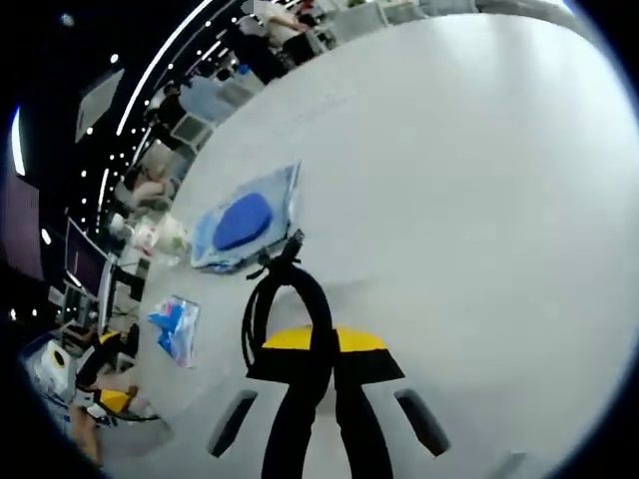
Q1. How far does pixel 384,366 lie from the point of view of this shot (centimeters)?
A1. 7.1cm

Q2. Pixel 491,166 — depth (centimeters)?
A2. 13.1cm

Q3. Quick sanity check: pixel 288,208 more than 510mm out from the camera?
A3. no

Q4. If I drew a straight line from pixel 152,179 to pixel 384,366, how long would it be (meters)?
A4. 2.764m

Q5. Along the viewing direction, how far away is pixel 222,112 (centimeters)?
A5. 210.3cm

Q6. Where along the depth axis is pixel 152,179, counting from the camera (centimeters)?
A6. 181.0cm

